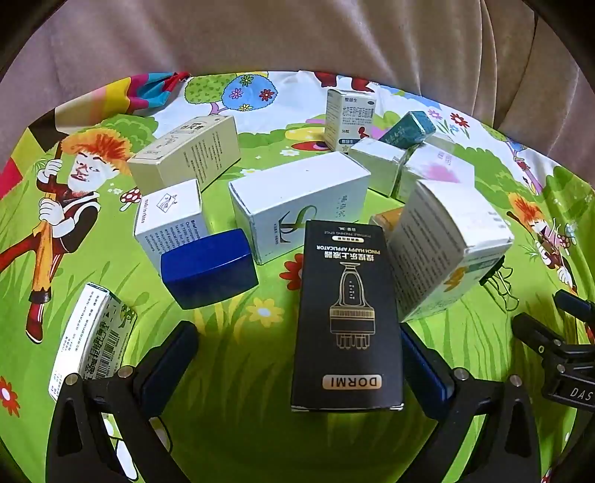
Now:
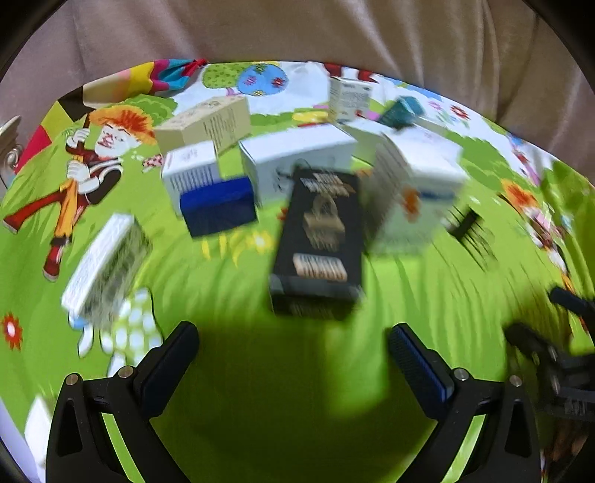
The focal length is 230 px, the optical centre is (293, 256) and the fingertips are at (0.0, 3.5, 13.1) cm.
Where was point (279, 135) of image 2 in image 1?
[276, 170]
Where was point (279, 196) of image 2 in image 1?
[281, 249]
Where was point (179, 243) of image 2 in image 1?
[168, 314]
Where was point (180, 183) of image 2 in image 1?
[159, 240]
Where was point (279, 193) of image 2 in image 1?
[282, 245]
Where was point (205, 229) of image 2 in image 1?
[196, 296]
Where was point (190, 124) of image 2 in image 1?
[169, 155]
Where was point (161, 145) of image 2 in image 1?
[137, 181]
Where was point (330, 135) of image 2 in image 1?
[339, 169]
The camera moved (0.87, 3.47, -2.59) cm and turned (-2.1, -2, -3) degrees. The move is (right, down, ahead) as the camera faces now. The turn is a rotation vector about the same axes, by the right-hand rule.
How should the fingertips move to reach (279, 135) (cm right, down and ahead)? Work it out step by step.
Same point in image 1: (276, 170)
Lens distortion: too large to triangulate
Depth: about 15.6 cm
Right of the camera: about -1.1 cm
Down from the camera: about -9.1 cm
Offset = (right, down, depth) - fingertips = (-1.1, -9.1, 15.6) - (0.0, 3.5, 13.1) = (-1.1, -12.6, 2.5) cm
Would the fingertips close on that exact spot? no
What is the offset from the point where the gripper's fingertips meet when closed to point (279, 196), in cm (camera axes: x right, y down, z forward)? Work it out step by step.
Same point in image 1: (281, 249)
Lens distortion: small
Without the rotation = (281, 249) rotated by (2.1, 2, 3) degrees = (290, 240)
Shift in y = 240 - 196 = 44 px
Pixels from centre = 240 - 256 = -16 px
Depth = (focal length * move down - pixels from centre * move ahead) / shift = (230 * 3.47 - (-16) * (-2.59)) / 44 = (798.1 - 41.44) / 44 = 756.66 / 44 = 17.2 cm
Right of the camera = (x - centre x) * depth / focal length = (279 - 293) * 17.2 / 230 = -1.0 cm
Down from the camera = (y - centre y) * depth / focal length = (196 - 256) * 17.2 / 230 = -4.5 cm
Offset = (right, down, depth) - fingertips = (-1.0, -4.5, 17.2) - (0.0, 3.5, 13.1) = (-1.0, -8.0, 4.1) cm
Would the fingertips close on that exact spot? no
